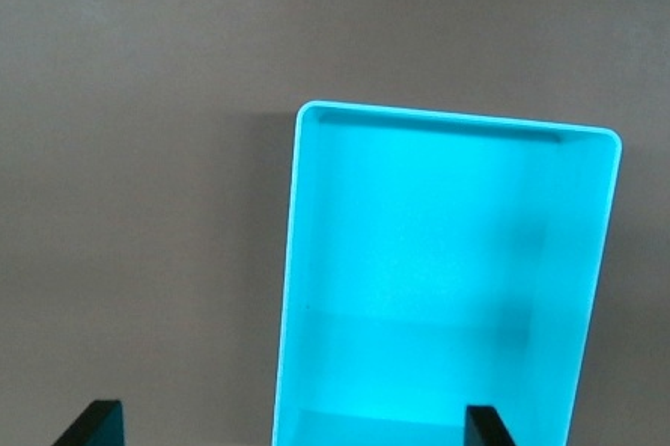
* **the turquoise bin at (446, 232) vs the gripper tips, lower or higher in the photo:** higher
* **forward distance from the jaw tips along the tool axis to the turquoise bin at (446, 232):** 37.7 centimeters
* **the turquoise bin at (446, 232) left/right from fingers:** 11.5 centimeters right
